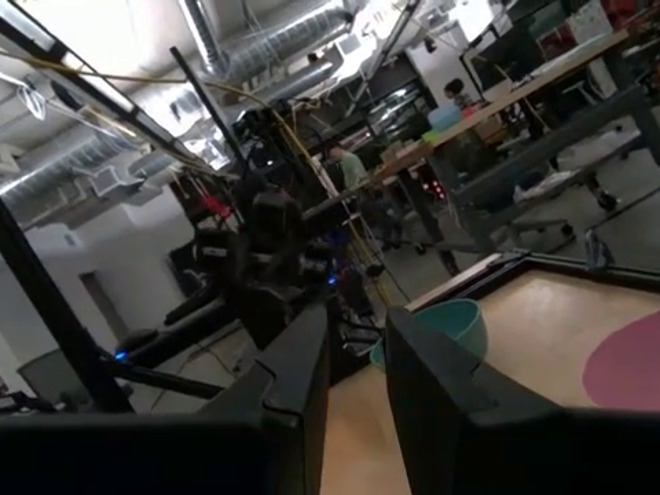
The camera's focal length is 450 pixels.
Prompt: How far is the surface at (539, 377) away from the surface at (129, 205)?
Response: ~4.78 m

Prompt: I'd like to know the distance between the surface at (657, 376) and the surface at (453, 260).
Response: ~2.86 m

Prompt: Find the depth of the surface at (553, 183).
Response: ~2.70 m

Prompt: Find the distance between the surface at (129, 205) and the camera.
Response: ~4.61 m

Prompt: Estimate depth: the surface at (539, 377).
Response: ~0.48 m

Prompt: Compare the depth of the surface at (657, 376) and the surface at (101, 259). Which is farther?
Response: the surface at (101, 259)

